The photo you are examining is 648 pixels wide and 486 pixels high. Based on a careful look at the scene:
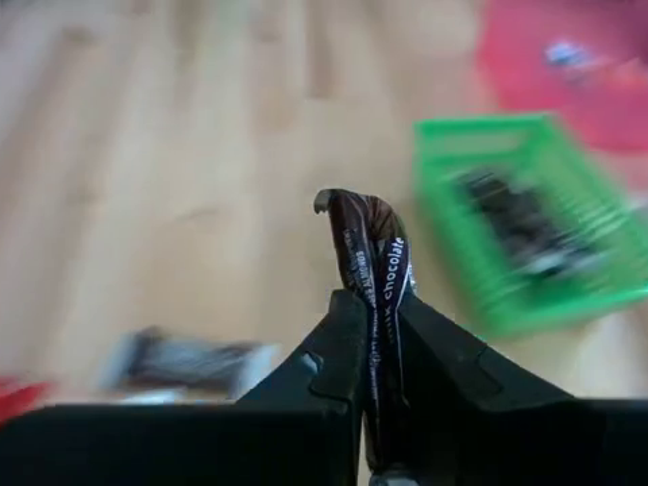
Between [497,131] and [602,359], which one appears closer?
[602,359]

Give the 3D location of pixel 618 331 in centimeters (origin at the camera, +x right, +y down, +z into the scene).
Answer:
(18.7, 5.6, 26.8)

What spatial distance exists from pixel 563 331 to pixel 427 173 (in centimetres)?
12.9

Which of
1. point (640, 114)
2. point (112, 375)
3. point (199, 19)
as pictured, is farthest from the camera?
point (199, 19)

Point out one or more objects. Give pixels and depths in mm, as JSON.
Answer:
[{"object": "wrapper", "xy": [375, 313], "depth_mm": 99}, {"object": "dark wrapped candy", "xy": [371, 263], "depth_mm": 108}]

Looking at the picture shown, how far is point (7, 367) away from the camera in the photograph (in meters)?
0.219

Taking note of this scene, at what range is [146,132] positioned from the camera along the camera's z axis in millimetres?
336

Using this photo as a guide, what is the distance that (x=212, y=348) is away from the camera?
0.231 meters

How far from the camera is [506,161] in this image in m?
0.325

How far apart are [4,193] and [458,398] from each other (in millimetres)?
318

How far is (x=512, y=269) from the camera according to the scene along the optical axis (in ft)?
0.830

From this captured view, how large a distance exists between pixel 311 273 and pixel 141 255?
0.102 m

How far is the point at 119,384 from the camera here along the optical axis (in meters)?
0.218

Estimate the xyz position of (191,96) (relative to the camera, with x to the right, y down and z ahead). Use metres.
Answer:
(-0.110, -0.122, 0.370)

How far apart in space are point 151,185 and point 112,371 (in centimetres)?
13.1

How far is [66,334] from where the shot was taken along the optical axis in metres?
0.232

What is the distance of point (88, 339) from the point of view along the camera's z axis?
0.760ft

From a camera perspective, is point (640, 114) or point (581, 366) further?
point (640, 114)
